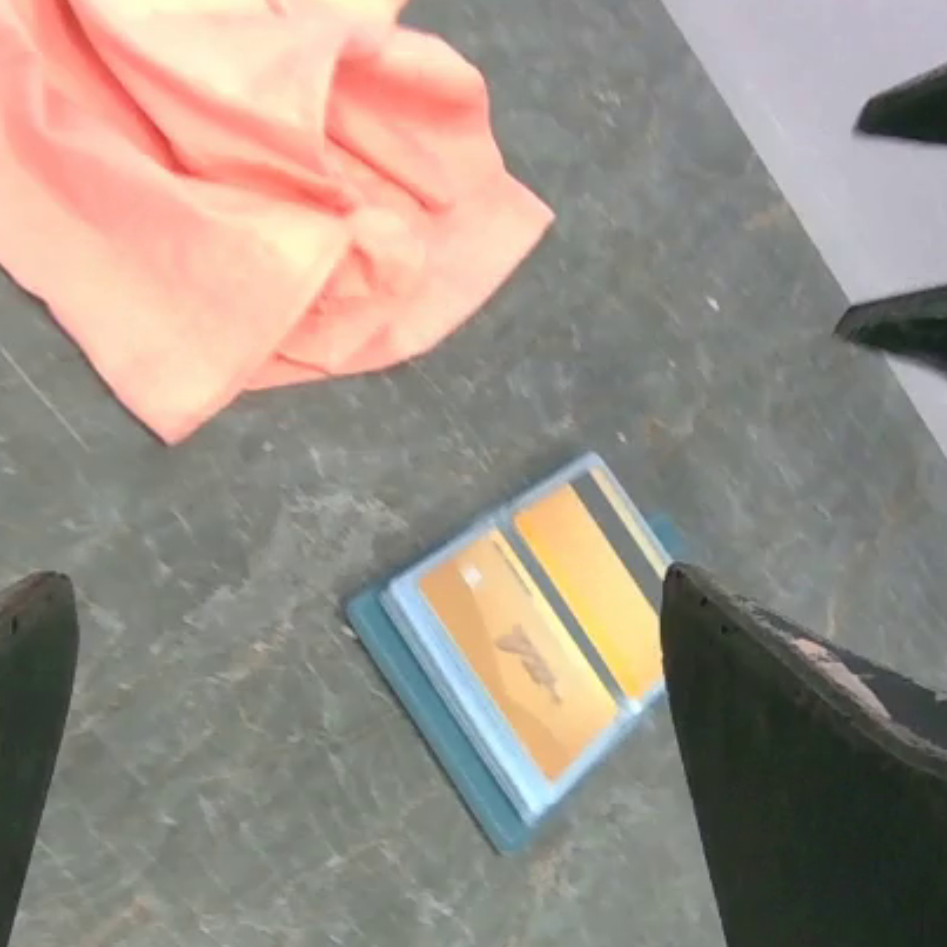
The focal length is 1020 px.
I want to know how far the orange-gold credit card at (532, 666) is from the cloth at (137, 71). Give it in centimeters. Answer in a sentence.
Between the orange-gold credit card at (532, 666) and the cloth at (137, 71), the distance is 25.9 cm.
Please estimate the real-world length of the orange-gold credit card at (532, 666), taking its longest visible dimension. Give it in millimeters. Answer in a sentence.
The length of the orange-gold credit card at (532, 666) is about 87 mm.
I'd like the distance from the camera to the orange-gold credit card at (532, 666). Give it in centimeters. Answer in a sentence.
Seen from the camera, the orange-gold credit card at (532, 666) lies at a depth of 37.5 cm.
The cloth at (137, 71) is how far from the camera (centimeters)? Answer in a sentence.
From the lens, the cloth at (137, 71) is about 36.3 cm away.
